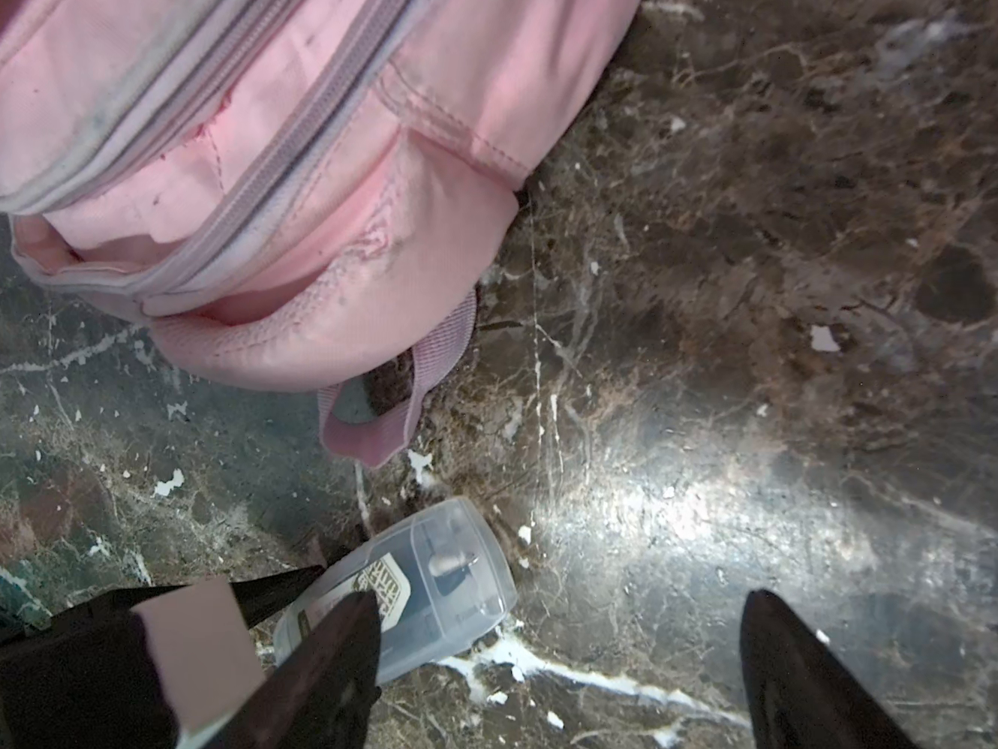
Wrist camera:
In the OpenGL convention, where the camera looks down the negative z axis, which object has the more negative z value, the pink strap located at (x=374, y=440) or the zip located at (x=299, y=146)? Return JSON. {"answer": "the pink strap"}
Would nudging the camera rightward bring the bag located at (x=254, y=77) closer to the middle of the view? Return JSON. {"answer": "no"}
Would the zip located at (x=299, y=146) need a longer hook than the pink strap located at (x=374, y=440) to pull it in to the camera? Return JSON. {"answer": "no"}
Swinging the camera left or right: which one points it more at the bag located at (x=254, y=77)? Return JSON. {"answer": "left"}
